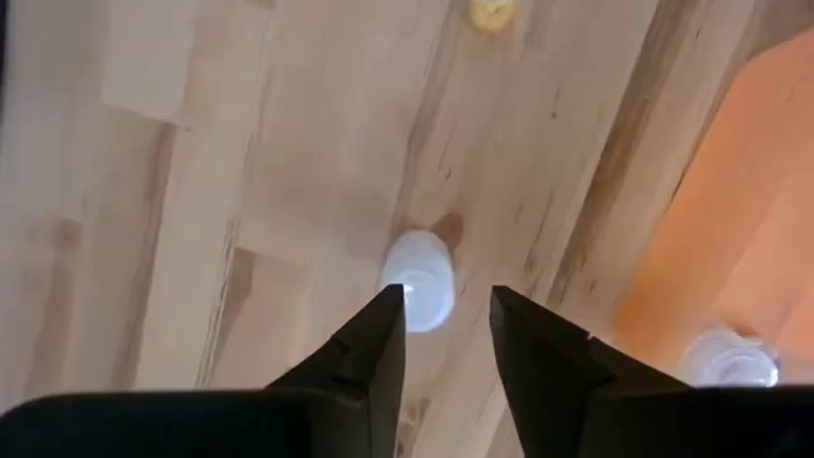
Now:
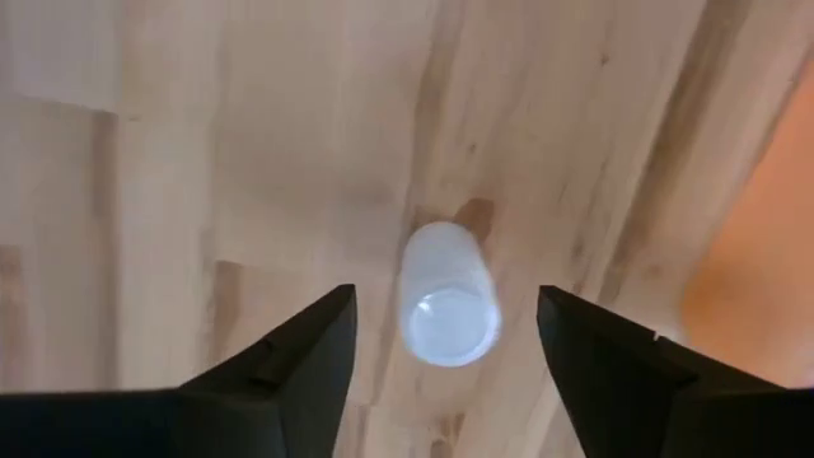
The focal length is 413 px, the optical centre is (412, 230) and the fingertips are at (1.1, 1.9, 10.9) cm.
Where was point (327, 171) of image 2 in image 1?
[334, 183]
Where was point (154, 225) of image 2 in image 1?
[191, 215]
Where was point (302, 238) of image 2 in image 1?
[308, 235]
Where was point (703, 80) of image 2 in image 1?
[631, 135]
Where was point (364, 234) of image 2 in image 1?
[358, 236]
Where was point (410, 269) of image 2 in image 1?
[393, 267]
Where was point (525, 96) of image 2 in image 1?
[492, 137]
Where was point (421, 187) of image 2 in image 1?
[406, 202]
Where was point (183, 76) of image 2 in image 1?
[232, 100]
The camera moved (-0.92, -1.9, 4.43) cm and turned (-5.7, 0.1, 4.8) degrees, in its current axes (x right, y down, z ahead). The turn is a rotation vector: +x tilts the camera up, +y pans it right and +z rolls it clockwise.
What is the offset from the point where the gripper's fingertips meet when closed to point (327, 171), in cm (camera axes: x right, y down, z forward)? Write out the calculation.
Same point in image 1: (334, 183)
Lens distortion: small
With the camera's turn undone = (334, 183) rotated by (5.7, -0.1, -4.8) degrees = (327, 148)
Shift in y = 148 − 171 = -23 px
Pixels from centre = 148 − 230 = -82 px
Depth = (focal length × move down − pixels from centre × move ahead) / shift = (413 × (-1.9) − (-82) × 4.43) / (-23) = (-784.7 − (-363.26)) / (-23) = -421.44 / (-23) = 18.3 cm
Right of the camera = (x − centre x) × depth / focal length = (327 − 412) × 18.3 / 413 = -3.8 cm
Down from the camera = (y − centre y) × depth / focal length = (171 − 230) × 18.3 / 413 = -2.6 cm
From the fingertips = (right, down, depth) − fingertips = (-3.8, -2.6, 18.3) − (1.1, 1.9, 10.9) = (-4.9, -4.5, 7.4) cm
Between the fingers? no
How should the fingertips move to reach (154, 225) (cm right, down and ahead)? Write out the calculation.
Same point in image 1: (191, 215)
Lens distortion: small
With the camera's turn undone = (191, 215) rotated by (5.7, -0.1, -4.8) degrees = (186, 192)
Shift in y = 192 − 225 = -33 px
Pixels from centre = 192 − 230 = -38 px
Depth = (focal length × move down − pixels from centre × move ahead) / shift = (413 × (-1.9) − (-38) × 4.43) / (-33) = (-784.7 − (-168.34)) / (-33) = -616.36 / (-33) = 18.7 cm
Right of the camera = (x − centre x) × depth / focal length = (154 − 412) × 18.7 / 413 = -11.7 cm
Down from the camera = (y − centre y) × depth / focal length = (225 − 230) × 18.7 / 413 = -0.2 cm
From the fingertips = (right, down, depth) − fingertips = (-11.7, -0.2, 18.7) − (1.1, 1.9, 10.9) = (-12.8, -2.1, 7.8) cm
Between the fingers? no
